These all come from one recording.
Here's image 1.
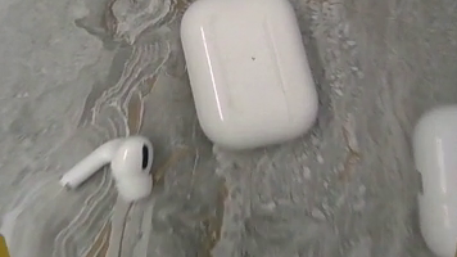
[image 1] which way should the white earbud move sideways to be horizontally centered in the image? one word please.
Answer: Right
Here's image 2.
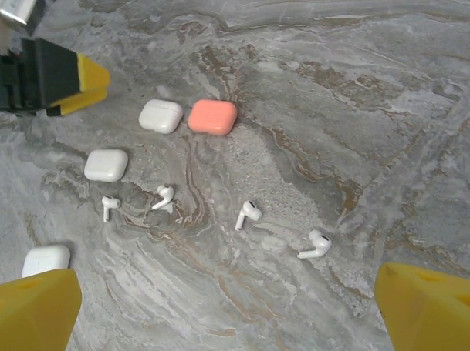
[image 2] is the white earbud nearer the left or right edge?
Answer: Right
